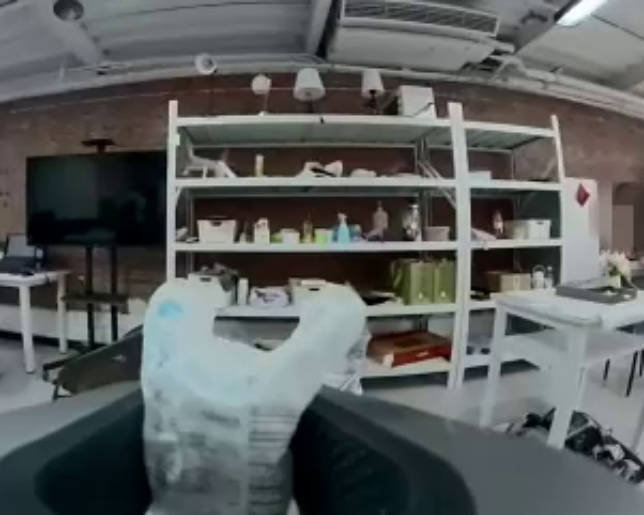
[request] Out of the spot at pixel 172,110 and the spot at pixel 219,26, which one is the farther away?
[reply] The spot at pixel 219,26.
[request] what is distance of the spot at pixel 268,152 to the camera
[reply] 2.51 m.
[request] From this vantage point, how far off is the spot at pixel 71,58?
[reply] 2.10 m.
